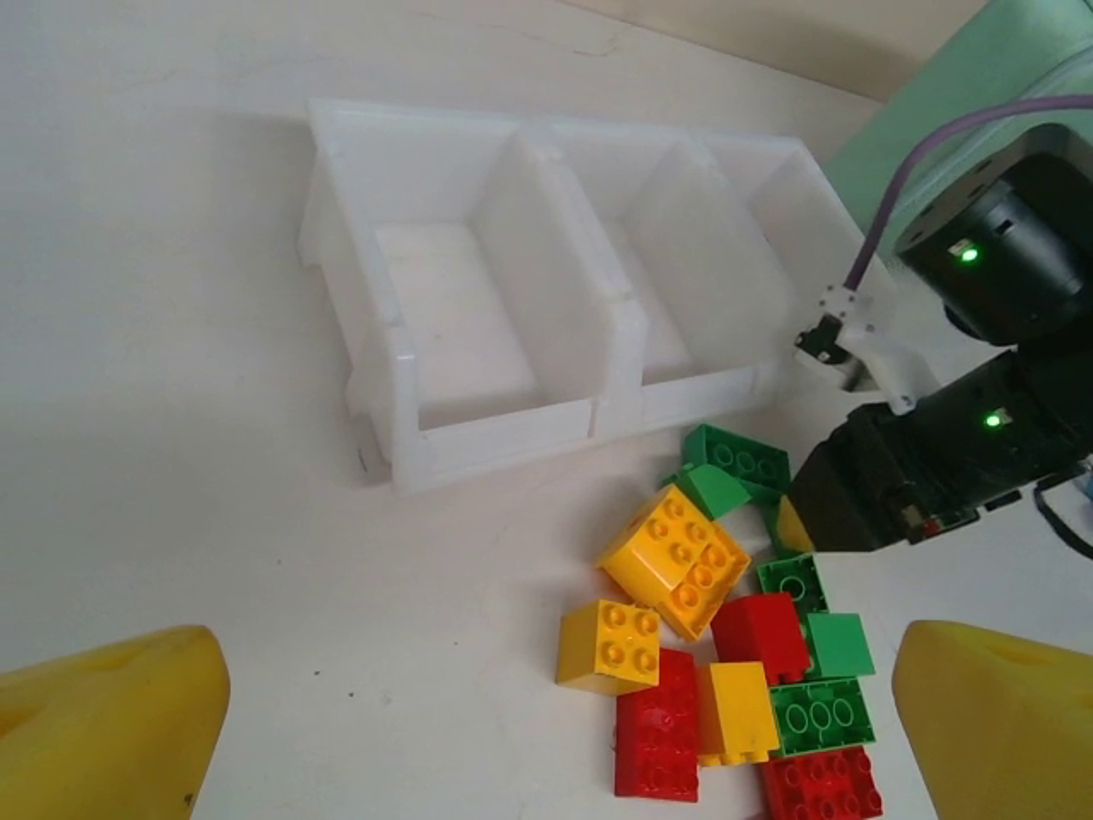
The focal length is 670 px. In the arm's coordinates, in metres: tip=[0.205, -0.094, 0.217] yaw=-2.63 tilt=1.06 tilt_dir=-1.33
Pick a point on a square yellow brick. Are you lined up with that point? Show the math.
Square yellow brick: pixel (673, 559)
Where the gripper would land, going straight down: (322, 761)
Gap right in the image ~ 0.142 m
Gap up in the image ~ 0.088 m
Image right, in the arm's axes = (cos(yaw), sin(yaw)) = (cos(-2.63), sin(-2.63)) = (-0.872, -0.490)
Image up, in the arm's axes = (-sin(yaw), cos(yaw)) = (0.490, -0.872)
Move = gap right * image right + gap up * image up = 0.142 * (-0.872, -0.490) + 0.088 * (0.490, -0.872) = (-0.081, -0.146) m
New position = tip + move = (0.205, -0.094) + (-0.081, -0.146) = (0.124, -0.240) m
Distance to move = sqrt((-0.081)**2 + (-0.146)**2) = 0.167 m
Lined up (within 0.02 m)? 0.167 >= 0.02, so no
